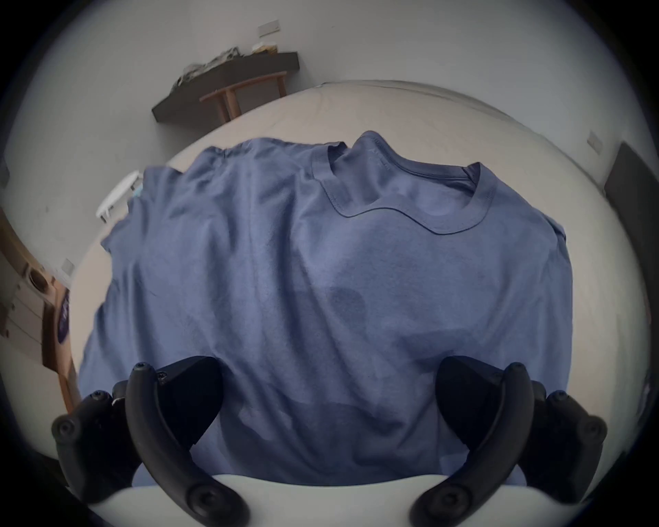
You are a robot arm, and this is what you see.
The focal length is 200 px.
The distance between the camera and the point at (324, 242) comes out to 166 mm.
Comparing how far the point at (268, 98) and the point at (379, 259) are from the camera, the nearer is the point at (379, 259).
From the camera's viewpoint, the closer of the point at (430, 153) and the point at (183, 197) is the point at (183, 197).
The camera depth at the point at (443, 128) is 274 mm.
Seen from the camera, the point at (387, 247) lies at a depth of 153 mm.
